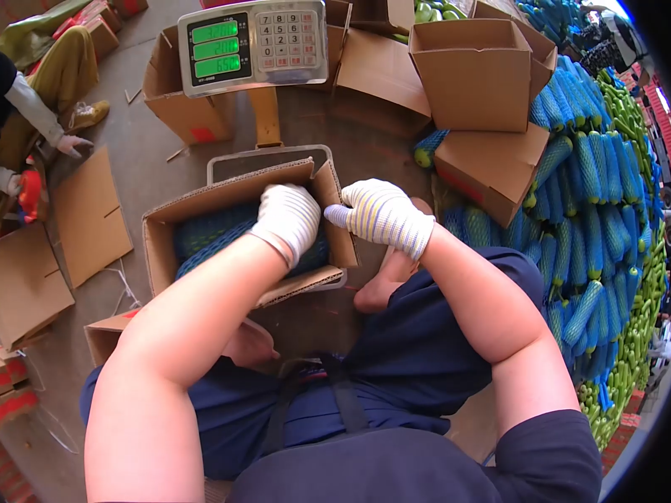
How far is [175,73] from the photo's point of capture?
0.288 meters

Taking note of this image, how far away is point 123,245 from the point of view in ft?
1.778

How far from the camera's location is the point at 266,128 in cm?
55.7

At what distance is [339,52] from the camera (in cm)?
49.0

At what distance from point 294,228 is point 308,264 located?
0.389ft

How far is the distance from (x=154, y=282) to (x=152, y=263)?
2.6 cm

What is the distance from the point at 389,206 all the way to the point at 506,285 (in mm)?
153

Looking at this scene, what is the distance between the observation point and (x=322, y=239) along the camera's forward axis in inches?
15.50

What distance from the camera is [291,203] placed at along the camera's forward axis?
0.298 meters

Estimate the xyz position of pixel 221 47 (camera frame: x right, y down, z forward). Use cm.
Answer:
(-16.2, -31.5, 27.4)

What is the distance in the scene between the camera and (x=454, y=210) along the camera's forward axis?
67.1 centimetres

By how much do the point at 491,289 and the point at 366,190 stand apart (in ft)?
0.569

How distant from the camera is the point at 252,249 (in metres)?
0.238

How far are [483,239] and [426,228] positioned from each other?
1.505 feet

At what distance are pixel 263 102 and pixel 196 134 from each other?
0.709ft

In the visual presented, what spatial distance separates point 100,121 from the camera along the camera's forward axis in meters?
0.508

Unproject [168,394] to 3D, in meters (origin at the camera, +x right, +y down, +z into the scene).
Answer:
(-0.113, 0.103, 0.132)

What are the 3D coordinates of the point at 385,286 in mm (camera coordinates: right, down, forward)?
(110, 75, 555)
